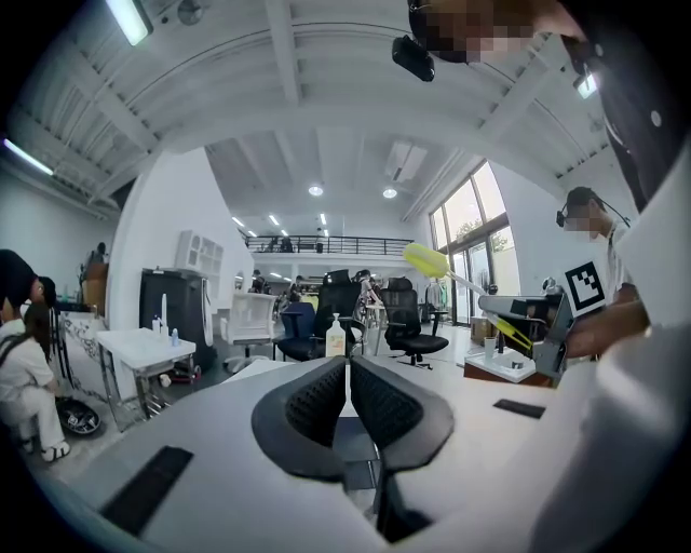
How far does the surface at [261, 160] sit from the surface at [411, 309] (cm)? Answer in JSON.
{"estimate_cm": 705.6}

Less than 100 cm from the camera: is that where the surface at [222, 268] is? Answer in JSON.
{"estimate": false}

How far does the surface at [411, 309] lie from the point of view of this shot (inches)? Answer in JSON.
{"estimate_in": 75.0}

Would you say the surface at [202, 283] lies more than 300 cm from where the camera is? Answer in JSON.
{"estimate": false}

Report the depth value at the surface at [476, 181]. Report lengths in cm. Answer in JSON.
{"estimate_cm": 361.0}

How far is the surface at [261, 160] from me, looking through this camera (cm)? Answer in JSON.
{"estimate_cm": 507.0}

